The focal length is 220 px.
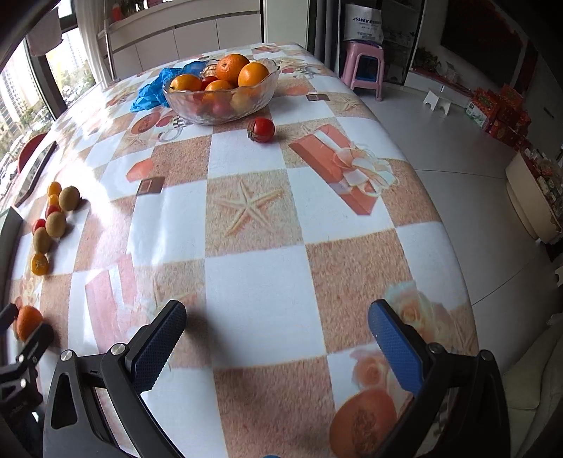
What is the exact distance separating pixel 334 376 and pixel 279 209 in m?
0.109

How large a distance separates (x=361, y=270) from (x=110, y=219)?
196mm

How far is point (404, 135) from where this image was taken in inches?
43.50

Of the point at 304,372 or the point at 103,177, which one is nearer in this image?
the point at 304,372

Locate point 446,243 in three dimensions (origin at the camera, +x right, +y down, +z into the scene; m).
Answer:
(0.127, 0.002, 0.126)

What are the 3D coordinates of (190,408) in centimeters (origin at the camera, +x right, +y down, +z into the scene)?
(-4.8, 9.3, 8.7)

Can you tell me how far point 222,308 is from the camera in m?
0.115

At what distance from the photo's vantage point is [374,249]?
0.127 meters

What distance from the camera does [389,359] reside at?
3.12 inches

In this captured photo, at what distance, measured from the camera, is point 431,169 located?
971 mm

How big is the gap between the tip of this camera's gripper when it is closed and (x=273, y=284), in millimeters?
14

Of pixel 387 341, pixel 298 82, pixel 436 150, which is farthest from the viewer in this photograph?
pixel 436 150

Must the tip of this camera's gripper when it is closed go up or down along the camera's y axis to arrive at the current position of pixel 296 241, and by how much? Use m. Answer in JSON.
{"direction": "up", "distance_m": 0.036}

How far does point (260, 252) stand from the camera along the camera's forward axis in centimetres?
13.1

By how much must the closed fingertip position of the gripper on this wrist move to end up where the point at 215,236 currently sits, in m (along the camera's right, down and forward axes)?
(-0.041, -0.039, 0.007)

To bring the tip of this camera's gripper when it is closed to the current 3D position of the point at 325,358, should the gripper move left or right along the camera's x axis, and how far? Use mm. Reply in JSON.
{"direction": "right", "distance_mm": 25}

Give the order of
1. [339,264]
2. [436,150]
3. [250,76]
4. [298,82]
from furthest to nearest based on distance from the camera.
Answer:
[436,150], [298,82], [250,76], [339,264]

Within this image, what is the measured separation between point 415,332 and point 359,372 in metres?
0.041

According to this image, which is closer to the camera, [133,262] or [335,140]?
[133,262]

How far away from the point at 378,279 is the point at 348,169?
90 mm

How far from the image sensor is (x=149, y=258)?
12.9cm

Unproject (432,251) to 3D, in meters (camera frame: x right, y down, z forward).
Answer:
(0.109, 0.007, 0.123)

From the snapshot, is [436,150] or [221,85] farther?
[436,150]

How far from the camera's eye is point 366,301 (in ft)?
0.373

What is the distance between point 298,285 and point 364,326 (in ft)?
0.147

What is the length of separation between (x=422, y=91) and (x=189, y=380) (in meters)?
2.627

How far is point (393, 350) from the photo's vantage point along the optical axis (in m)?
0.077
